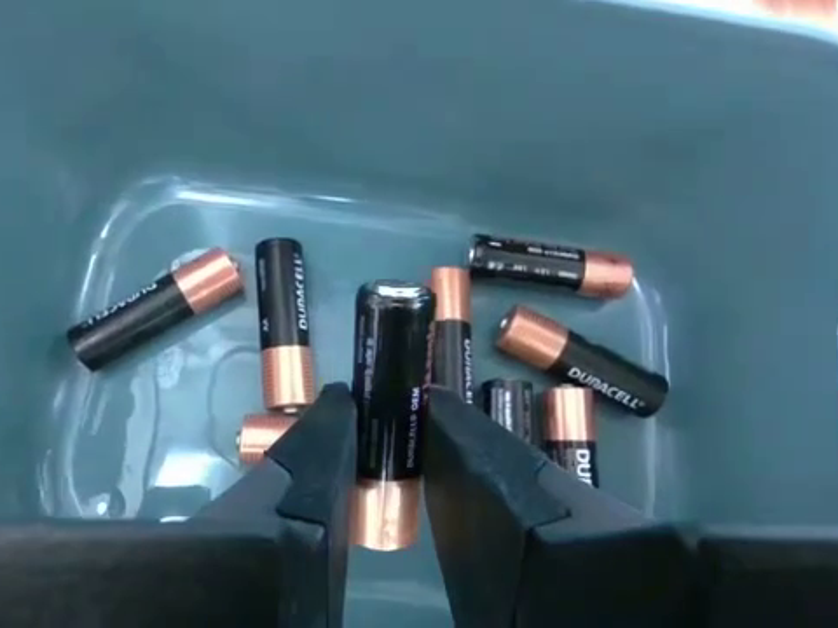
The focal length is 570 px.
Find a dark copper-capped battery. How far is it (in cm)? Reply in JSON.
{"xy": [571, 426], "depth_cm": 15.3}
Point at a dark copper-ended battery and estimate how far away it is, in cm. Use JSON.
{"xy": [191, 288], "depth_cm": 15.7}
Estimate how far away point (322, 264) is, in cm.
17.2
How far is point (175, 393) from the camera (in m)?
0.159
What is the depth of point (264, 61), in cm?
13.4
